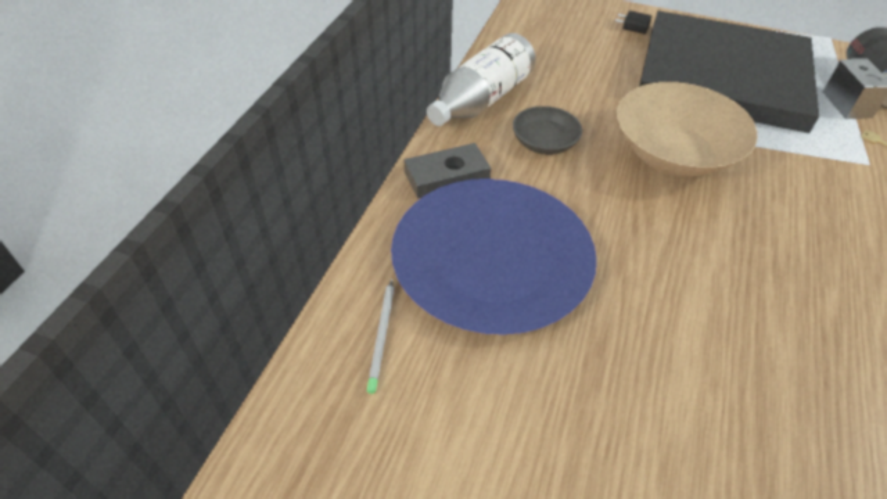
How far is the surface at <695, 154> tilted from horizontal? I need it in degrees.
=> 0
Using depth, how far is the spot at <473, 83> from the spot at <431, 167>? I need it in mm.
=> 139
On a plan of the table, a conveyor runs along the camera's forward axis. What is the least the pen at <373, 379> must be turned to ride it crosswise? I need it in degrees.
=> 85
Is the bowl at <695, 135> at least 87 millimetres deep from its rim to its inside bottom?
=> No.
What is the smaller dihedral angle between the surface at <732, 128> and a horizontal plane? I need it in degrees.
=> 53
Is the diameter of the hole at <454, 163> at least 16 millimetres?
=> Yes.
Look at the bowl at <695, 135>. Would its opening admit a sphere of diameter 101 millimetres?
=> Yes.
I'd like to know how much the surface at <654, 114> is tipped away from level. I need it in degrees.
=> 48
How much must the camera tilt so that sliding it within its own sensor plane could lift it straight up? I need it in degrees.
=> 49
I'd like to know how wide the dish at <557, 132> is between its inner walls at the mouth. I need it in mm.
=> 88
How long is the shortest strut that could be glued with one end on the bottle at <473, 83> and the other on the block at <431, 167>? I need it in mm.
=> 44
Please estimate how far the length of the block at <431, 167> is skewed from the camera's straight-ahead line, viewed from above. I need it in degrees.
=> 68
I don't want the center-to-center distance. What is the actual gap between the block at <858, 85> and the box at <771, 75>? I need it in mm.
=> 23
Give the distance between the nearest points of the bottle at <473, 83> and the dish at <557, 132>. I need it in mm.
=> 39
